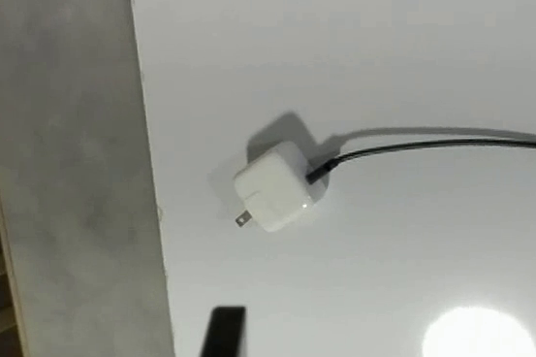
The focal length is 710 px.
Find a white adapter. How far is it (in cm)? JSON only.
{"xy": [277, 195], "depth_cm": 45.6}
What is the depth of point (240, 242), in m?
0.517
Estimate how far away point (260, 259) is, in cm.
51.7
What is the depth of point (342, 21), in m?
0.424
